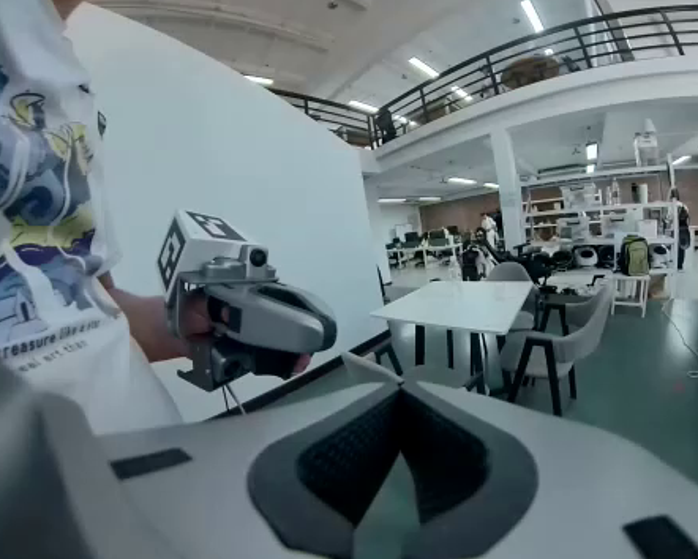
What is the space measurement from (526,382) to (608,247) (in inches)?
96.33

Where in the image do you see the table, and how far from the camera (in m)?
(479, 305), 1.028 m

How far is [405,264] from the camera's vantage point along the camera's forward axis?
267.29 inches

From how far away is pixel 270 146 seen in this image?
1762 mm

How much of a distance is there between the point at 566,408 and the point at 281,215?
2.387 m

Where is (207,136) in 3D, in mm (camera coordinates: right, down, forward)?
(-1015, -951, 1447)

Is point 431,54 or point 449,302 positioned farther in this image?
point 431,54

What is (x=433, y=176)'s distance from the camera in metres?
5.110

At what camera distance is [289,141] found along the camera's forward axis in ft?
6.129

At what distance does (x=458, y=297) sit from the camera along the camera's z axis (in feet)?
4.021

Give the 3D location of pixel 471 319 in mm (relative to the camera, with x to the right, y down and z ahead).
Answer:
(505, 175, 902)

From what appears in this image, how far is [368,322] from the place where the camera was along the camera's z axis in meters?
2.433

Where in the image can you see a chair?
[577, 332]

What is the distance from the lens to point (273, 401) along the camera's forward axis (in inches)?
72.73

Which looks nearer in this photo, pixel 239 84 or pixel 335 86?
pixel 239 84

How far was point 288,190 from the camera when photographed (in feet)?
6.141

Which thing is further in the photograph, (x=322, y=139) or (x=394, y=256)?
(x=394, y=256)

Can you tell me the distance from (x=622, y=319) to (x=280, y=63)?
815.0cm

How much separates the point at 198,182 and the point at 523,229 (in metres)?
3.627
